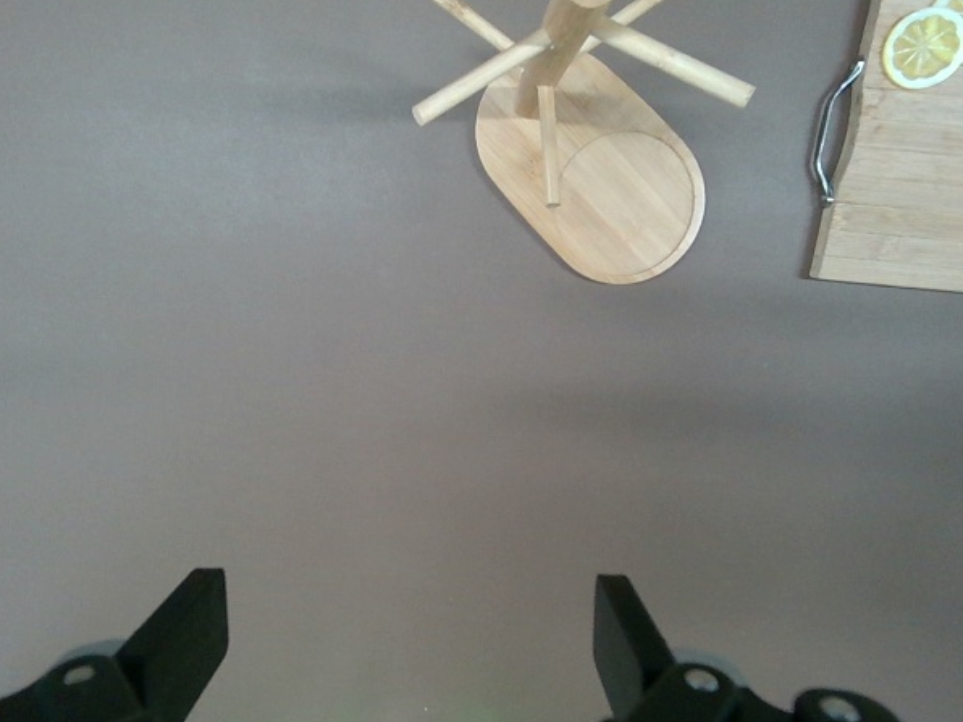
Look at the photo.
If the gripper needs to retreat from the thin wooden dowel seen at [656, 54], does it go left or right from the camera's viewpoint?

left

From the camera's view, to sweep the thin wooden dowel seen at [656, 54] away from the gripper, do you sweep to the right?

yes

